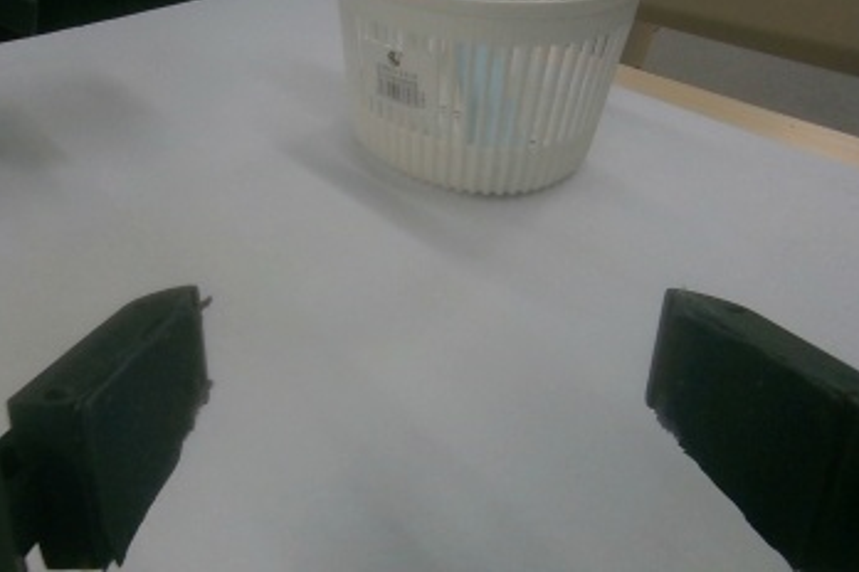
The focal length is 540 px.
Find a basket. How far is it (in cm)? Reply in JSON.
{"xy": [489, 92], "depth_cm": 25.0}
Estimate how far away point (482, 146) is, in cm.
27.3
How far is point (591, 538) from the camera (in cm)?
16.0
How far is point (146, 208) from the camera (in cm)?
29.2
